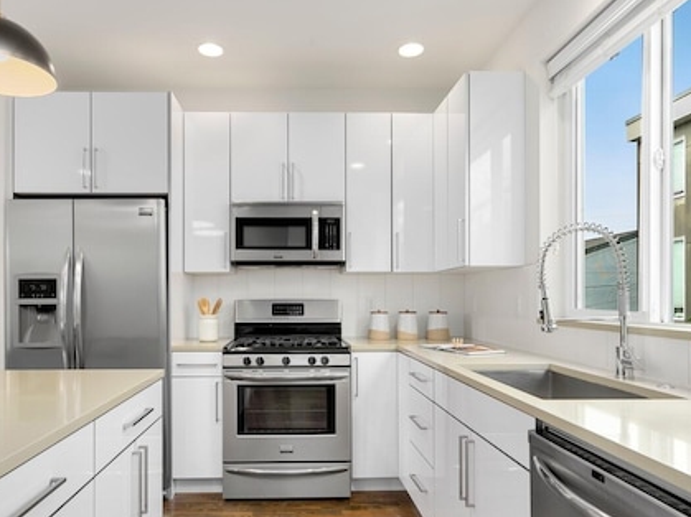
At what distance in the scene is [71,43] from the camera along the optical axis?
120 inches

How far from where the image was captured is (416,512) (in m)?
2.79

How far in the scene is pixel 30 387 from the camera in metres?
1.49

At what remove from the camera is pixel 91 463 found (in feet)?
4.06

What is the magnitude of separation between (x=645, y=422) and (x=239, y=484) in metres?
2.35

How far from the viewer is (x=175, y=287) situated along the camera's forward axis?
3.18 metres

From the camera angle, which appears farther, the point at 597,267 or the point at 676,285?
the point at 597,267

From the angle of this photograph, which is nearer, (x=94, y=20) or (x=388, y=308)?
(x=94, y=20)

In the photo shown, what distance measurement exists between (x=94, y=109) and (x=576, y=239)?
112 inches

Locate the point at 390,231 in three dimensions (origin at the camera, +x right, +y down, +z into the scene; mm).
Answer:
(284, -173, 3444)

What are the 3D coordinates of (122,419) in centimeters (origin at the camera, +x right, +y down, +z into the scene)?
(-69, 50, 148)

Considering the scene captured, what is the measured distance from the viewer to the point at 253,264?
130 inches

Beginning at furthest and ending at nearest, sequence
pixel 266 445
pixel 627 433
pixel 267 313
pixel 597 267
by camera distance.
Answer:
pixel 267 313 > pixel 266 445 > pixel 597 267 > pixel 627 433

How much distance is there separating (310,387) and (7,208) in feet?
6.90

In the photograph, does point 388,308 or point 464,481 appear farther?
point 388,308

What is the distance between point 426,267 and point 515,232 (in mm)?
750

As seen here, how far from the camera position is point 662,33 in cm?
208

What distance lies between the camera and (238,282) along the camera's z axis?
3.62m

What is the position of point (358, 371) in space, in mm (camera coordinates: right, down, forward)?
(71, 697, 3070)

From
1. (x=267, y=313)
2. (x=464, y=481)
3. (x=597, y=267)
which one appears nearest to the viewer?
(x=464, y=481)

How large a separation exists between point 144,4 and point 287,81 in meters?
1.19

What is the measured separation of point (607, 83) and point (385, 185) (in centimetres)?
139

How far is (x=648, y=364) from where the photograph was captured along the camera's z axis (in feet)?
6.02
